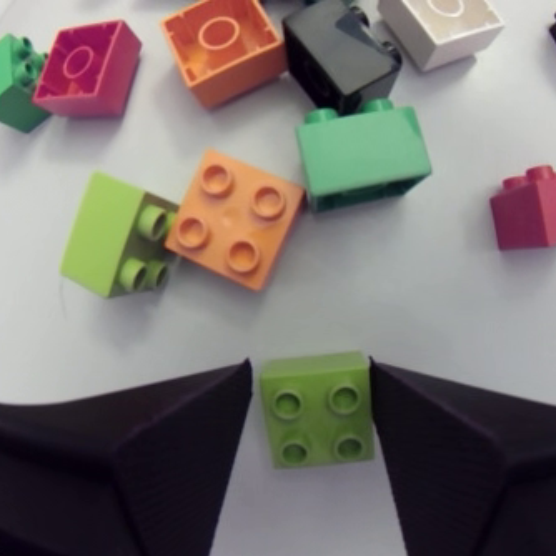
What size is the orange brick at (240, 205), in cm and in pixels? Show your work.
Physical size ≈ 3.2 cm
Opposite edges: (210, 271), (258, 168)
Size in pixels = √((258 − 210)² + (271 − 168)²) = 114 px
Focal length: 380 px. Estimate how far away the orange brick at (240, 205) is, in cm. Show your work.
Distance = focal length × physical size ÷ size in pixels = 380 × 3.2 ÷ 114 = 10.7 cm
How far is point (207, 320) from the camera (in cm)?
12.3
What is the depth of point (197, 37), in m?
0.108
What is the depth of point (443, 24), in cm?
9.6
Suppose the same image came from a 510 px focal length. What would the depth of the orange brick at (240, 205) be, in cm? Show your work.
Distance = focal length × physical size ÷ size in pixels = 510 × 3.2 ÷ 114 = 14.3 cm
